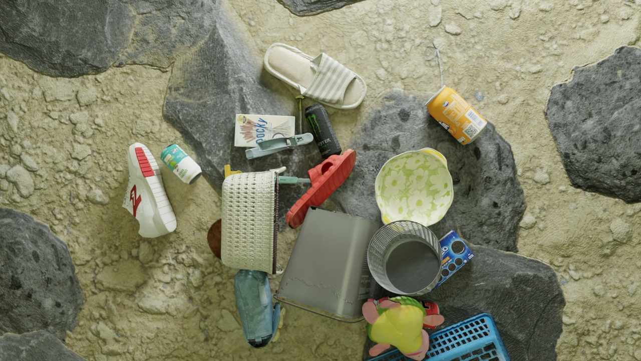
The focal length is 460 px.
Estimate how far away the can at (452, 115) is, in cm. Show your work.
Opposite edges: (434, 94), (478, 136)
Physical span parallel to the image plane ≈ 14.7 cm
Span in pixels = √((478 - 434)² + (136 - 94)²) = 61 px
Depth = focal length × physical span / span in pixels = 460 × 14.7 / 61 = 110.9 cm
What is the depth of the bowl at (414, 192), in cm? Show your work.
Opposite edges: (374, 185), (452, 185)
Physical span parallel to the image plane ≈ 19.3 cm
Span in pixels = 452 - 374 = 78 px
Depth = focal length × physical span / span in pixels = 460 × 19.3 / 78 = 113.8 cm
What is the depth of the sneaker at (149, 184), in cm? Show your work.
Opposite edges: (130, 145), (159, 236)
Physical span parallel to the image plane ≈ 23.6 cm
Span in pixels = √((159 - 130)² + (236 - 145)²) = 96 px
Depth = focal length × physical span / span in pixels = 460 × 23.6 / 96 = 113.1 cm
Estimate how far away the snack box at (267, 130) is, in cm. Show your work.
Opposite edges: (234, 130), (295, 132)
Physical span parallel to the image plane ≈ 15.1 cm
Span in pixels = √((295 - 234)² + (132 - 130)²) = 61 px
Depth = focal length × physical span / span in pixels = 460 × 15.1 / 61 = 113.9 cm
